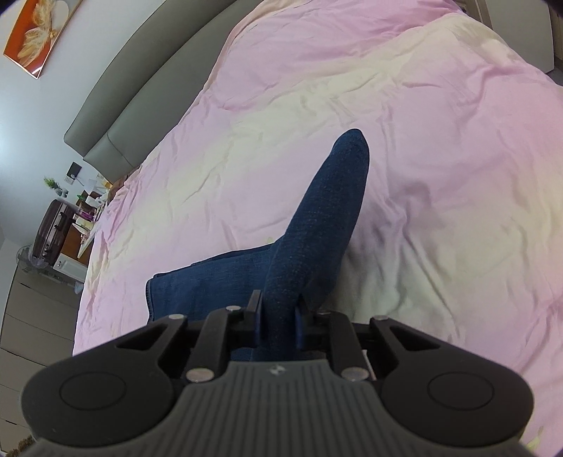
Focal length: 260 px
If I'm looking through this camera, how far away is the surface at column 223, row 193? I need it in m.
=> 0.559 m or so.
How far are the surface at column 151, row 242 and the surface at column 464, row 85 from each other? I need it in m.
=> approx 0.836 m
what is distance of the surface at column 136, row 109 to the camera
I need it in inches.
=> The depth is 41.9 in.
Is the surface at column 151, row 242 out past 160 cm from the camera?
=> No
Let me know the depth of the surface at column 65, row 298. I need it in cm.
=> I'd say 256.4 cm.
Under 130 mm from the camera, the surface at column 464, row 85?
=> No
